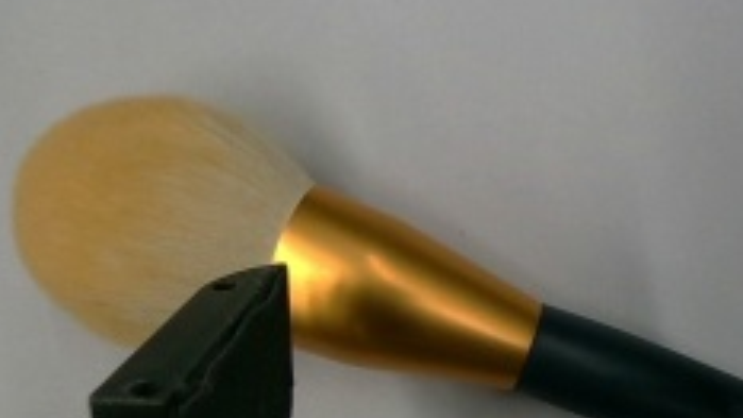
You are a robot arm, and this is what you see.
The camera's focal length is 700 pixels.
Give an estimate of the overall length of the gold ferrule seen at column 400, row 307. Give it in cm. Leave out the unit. 4.8
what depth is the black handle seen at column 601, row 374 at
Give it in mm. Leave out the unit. 125
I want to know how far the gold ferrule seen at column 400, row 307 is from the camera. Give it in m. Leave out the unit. 0.122
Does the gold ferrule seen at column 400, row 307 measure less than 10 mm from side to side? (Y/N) N
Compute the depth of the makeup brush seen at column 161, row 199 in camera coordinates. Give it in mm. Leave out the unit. 117
